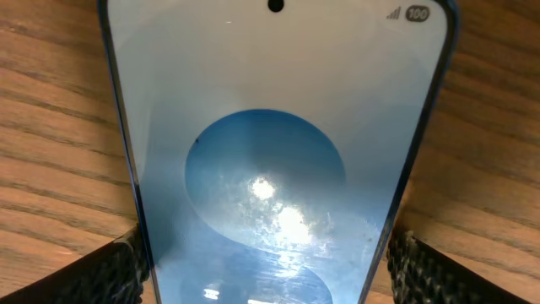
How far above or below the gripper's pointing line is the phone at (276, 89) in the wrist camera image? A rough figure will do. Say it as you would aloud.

six centimetres up

